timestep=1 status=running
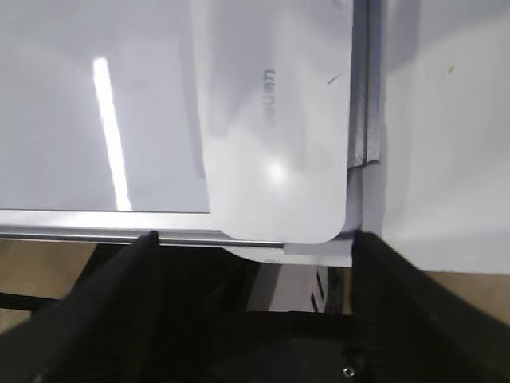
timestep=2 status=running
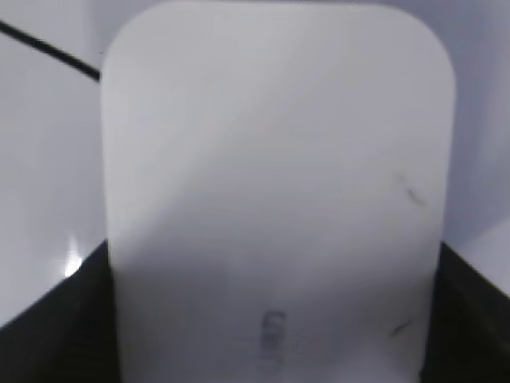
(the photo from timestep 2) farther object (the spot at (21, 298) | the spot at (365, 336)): the spot at (21, 298)
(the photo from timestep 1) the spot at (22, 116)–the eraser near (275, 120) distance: 15.5 cm
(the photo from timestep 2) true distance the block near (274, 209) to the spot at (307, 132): 1.5 cm
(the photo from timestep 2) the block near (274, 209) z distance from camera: 9.7 cm
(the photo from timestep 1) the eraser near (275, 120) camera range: 15.6 cm
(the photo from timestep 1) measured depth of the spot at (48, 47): 20.6 cm
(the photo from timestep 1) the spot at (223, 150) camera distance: 16.6 cm
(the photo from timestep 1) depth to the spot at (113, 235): 22.7 cm
